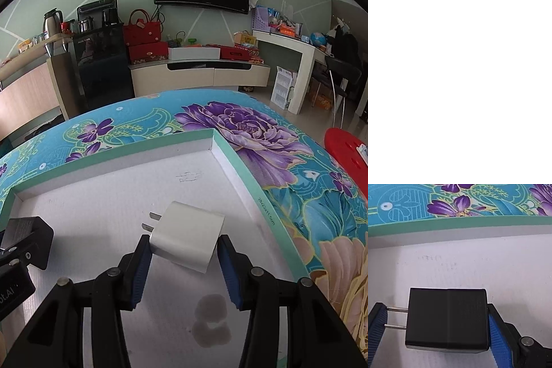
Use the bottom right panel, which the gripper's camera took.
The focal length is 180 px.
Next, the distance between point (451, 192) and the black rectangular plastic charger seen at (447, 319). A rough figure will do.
18cm.

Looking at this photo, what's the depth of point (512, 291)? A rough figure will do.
17cm.

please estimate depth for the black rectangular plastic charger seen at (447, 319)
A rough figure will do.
11cm.

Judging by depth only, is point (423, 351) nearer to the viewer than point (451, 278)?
Yep.

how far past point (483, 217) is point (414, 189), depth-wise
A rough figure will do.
4cm.

